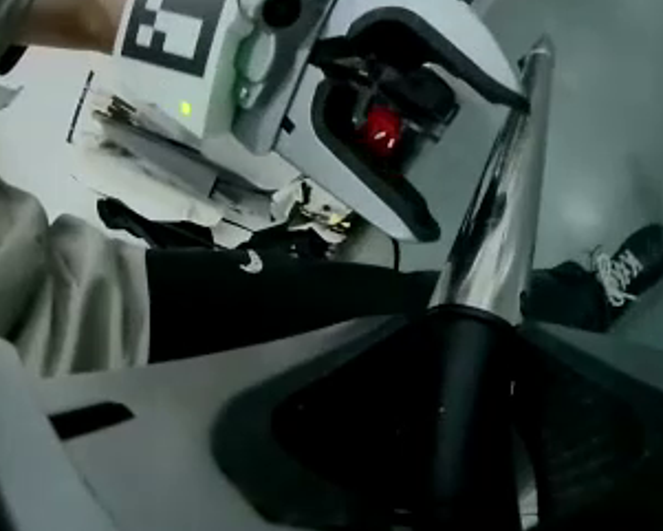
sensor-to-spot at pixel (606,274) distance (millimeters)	443
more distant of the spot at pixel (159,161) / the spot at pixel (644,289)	spot at pixel (159,161)
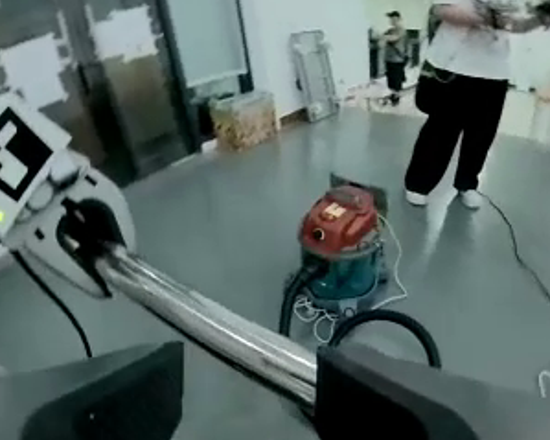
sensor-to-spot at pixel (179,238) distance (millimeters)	1729
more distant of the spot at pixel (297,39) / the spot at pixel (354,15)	spot at pixel (354,15)
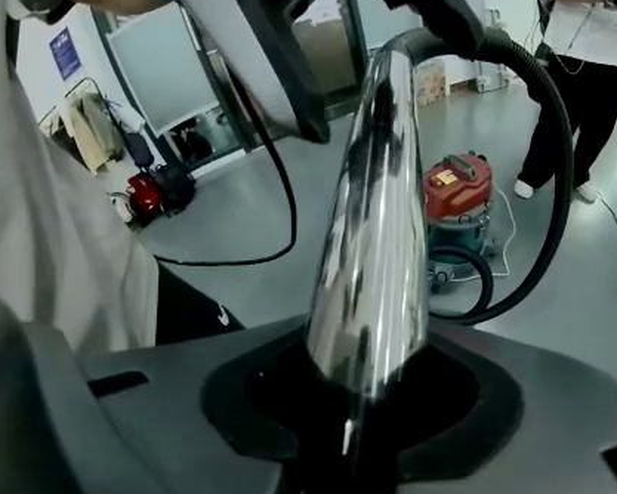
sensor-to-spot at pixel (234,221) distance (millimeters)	1740
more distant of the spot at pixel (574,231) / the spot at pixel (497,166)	spot at pixel (497,166)
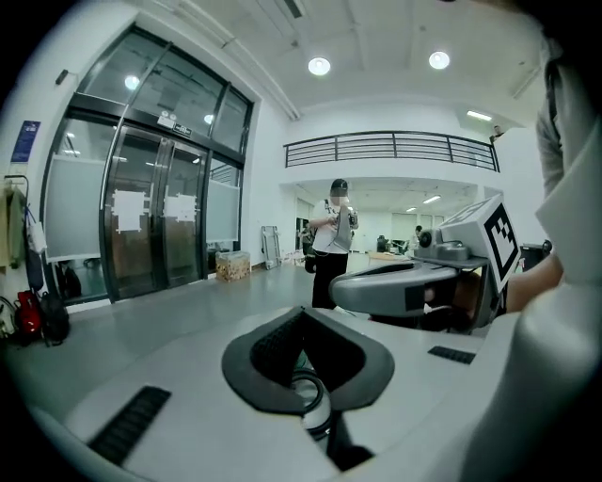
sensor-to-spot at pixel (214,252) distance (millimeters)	2758
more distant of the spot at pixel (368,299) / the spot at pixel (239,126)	spot at pixel (239,126)
